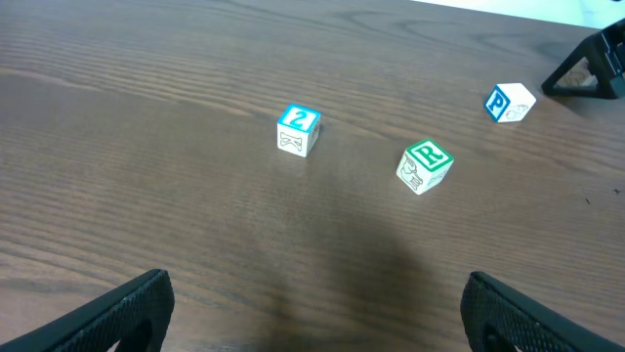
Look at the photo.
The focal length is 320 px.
[request] How much further along its pointing direction must the tool tip go to reach the level of the white block at (300, 120)? In cm, please. Number only.
[reply] 18.8
[request] side-to-side offset of the white block at (300, 120) from fingertips
In cm, please. Number only. Use signs: + is right.
[reply] -1.2
